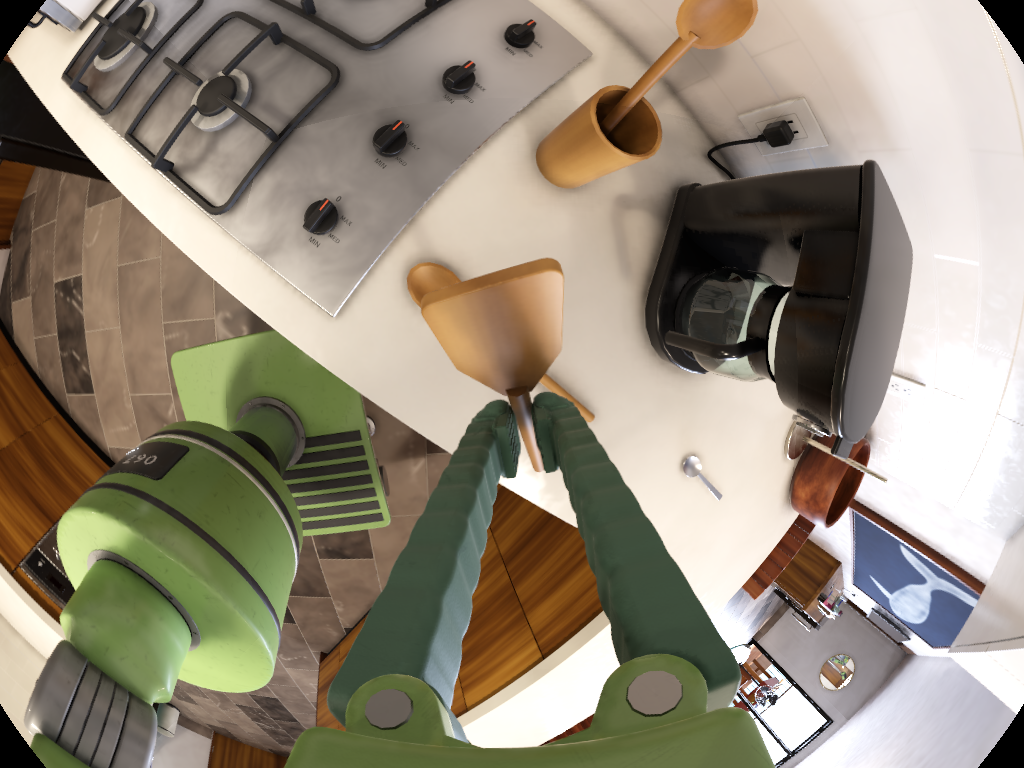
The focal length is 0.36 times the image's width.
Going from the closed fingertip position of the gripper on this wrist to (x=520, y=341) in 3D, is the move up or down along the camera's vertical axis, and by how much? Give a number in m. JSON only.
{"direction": "up", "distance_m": 0.048}

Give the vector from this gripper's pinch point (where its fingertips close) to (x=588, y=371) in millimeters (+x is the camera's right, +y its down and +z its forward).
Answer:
(87, -45, 219)

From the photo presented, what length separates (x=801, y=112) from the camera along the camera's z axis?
24.3cm

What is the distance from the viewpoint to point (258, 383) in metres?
0.727

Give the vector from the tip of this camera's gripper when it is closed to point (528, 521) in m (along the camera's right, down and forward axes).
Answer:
(0.044, 0.411, 0.876)

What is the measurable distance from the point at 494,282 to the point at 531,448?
18.9 cm

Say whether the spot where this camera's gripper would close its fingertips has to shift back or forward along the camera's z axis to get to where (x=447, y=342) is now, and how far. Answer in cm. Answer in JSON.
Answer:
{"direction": "back", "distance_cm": 7.8}

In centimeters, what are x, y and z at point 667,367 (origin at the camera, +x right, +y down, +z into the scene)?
(22.1, -2.3, 48.6)

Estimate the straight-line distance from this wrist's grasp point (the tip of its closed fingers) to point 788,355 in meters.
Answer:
0.242

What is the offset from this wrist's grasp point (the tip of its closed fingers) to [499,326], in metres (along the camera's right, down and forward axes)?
(-0.014, -0.052, -0.084)

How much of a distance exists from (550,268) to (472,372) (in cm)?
7.5

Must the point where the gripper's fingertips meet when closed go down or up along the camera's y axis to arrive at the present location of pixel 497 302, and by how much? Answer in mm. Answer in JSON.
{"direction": "up", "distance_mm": 59}

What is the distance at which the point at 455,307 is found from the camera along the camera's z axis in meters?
0.134

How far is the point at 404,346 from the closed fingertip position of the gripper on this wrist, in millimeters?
205

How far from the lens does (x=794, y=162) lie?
12.55 inches

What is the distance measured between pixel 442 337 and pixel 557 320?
1.91 inches

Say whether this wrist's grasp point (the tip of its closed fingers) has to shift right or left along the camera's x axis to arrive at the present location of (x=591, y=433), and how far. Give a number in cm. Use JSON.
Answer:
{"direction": "right", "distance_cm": 2.8}

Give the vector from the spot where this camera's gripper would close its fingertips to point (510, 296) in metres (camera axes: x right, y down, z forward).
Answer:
(-0.009, -0.061, -0.100)

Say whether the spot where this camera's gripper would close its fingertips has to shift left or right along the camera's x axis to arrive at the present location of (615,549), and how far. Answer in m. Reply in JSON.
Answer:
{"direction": "right", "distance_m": 0.018}

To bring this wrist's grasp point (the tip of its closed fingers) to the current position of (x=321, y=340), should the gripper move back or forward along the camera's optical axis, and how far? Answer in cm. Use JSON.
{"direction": "forward", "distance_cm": 11.9}
